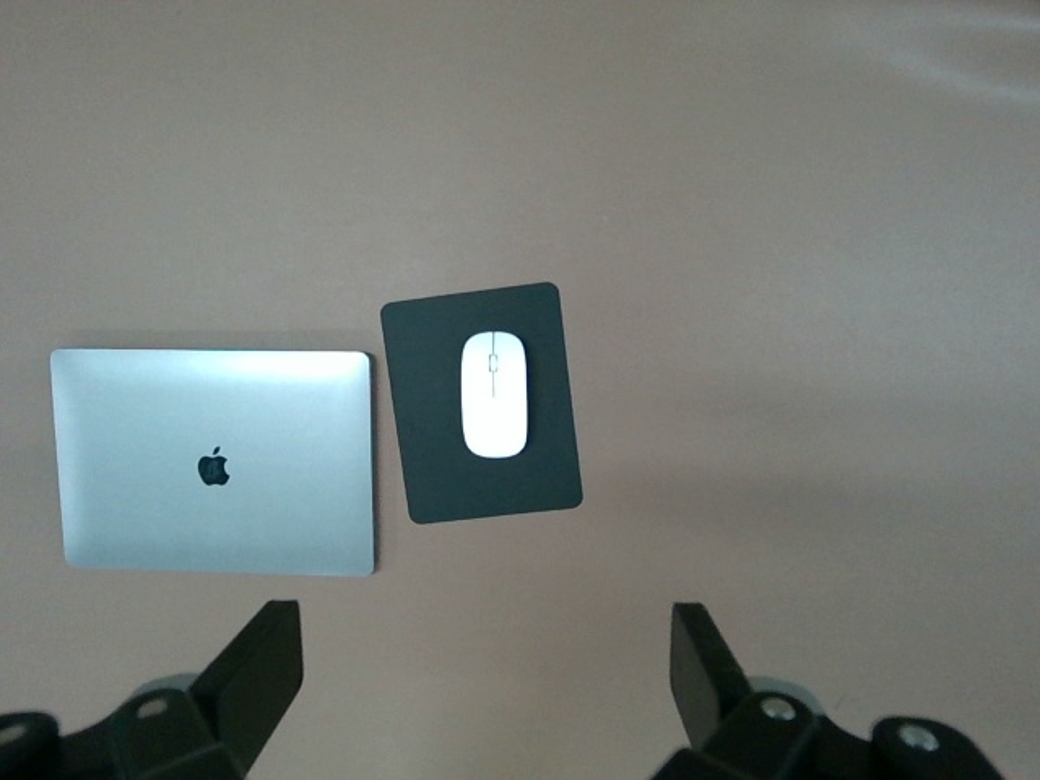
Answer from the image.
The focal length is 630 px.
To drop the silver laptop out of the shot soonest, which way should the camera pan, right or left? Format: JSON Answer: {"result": "right"}
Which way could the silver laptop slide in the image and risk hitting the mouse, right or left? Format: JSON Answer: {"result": "right"}
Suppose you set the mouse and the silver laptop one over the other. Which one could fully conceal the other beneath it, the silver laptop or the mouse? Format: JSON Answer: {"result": "the silver laptop"}
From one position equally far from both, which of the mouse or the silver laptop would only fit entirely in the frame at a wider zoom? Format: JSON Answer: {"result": "the silver laptop"}
